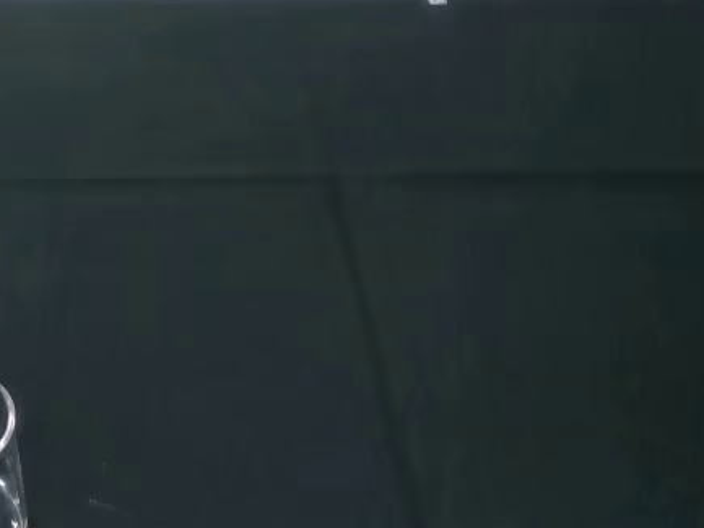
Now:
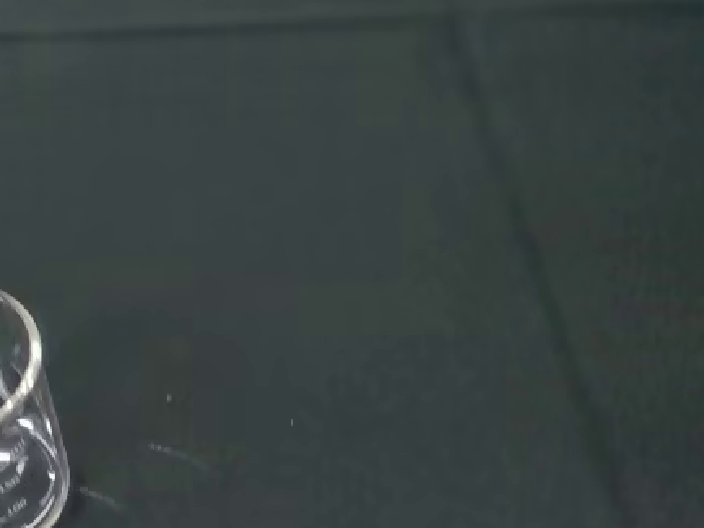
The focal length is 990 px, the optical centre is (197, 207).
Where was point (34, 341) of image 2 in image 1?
[11, 415]
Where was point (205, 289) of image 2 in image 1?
[136, 386]
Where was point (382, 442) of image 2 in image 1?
[260, 501]
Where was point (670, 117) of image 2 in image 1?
[490, 269]
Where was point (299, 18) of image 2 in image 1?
[220, 180]
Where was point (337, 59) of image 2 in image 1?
[246, 213]
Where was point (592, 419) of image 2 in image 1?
[411, 489]
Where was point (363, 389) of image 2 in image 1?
[248, 463]
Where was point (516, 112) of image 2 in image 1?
[377, 261]
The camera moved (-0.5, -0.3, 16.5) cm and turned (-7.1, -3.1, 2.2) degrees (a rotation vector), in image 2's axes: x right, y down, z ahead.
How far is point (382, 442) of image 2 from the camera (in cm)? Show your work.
Same point in image 1: (260, 501)
Lens distortion: small
Corrected for the turn = (260, 501) rotated by (7.1, 3.1, -2.2) degrees = (320, 369)
Shift in y = 369 − 442 = -73 px
Pixels from centre = 369 − 207 = 162 px
Depth = (focal length × move down − pixels from centre × move ahead) ÷ shift = (990 × (-0.3) − 162 × 16.5) ÷ (-73) = (-297 − 2673) ÷ (-73) = -2970 ÷ (-73) = 40.7 cm
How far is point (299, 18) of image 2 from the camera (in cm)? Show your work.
Same point in image 1: (220, 180)
Lens distortion: small
Corrected for the turn = (220, 180) rotated by (7.1, 3.1, -2.2) degrees = (271, 54)
Shift in y = 54 − 18 = 36 px
Pixels from centre = 54 − 207 = -153 px
Depth = (focal length × move down − pixels from centre × move ahead) ÷ shift = (990 × (-0.3) − (-153) × 16.5) ÷ 36 = (-297 − (-2524.5)) ÷ 36 = 2227.5 ÷ 36 = 61.9 cm
